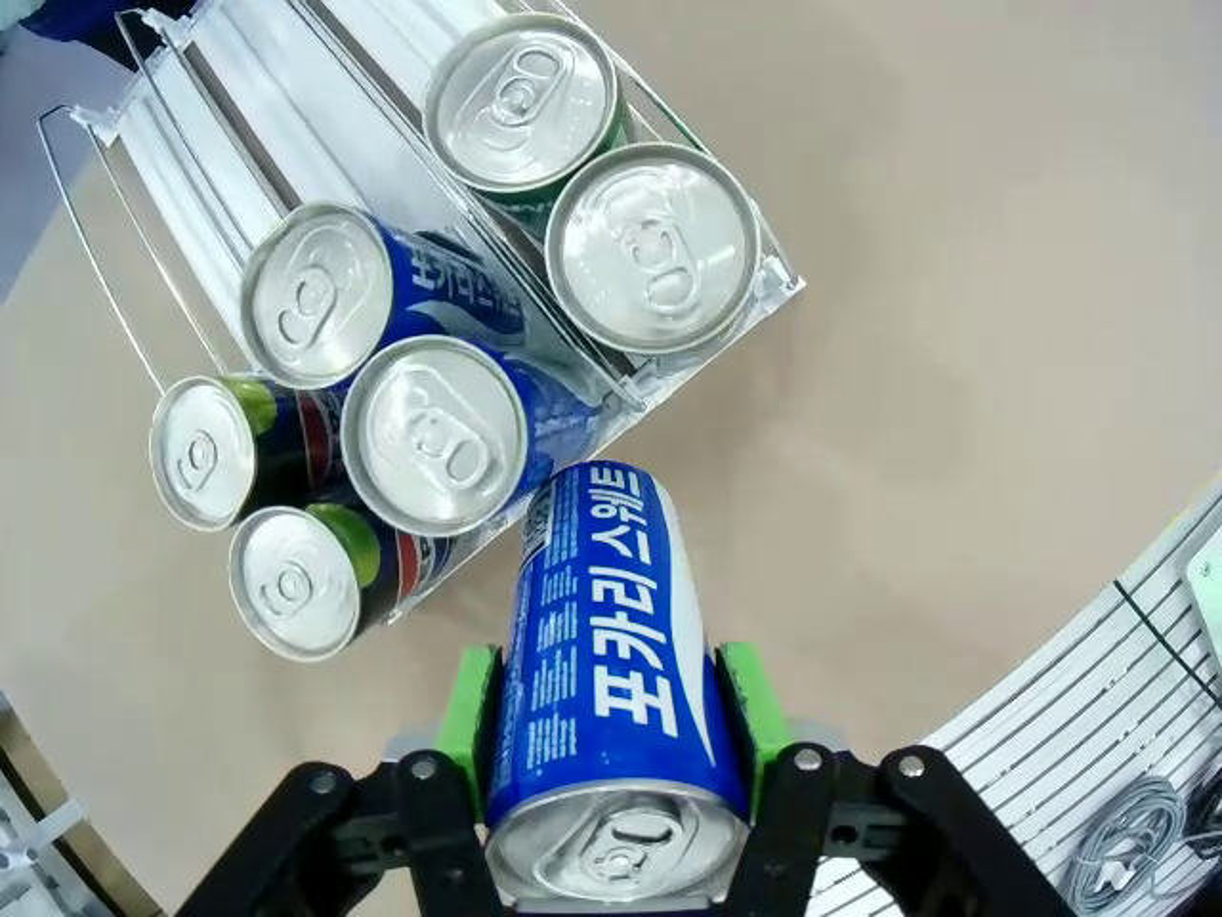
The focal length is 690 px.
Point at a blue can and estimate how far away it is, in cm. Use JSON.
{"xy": [617, 793], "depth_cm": 9.7}
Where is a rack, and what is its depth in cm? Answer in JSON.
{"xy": [270, 106], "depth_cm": 30.5}
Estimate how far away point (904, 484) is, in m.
0.297
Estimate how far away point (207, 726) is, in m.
0.371
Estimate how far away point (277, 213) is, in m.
0.313
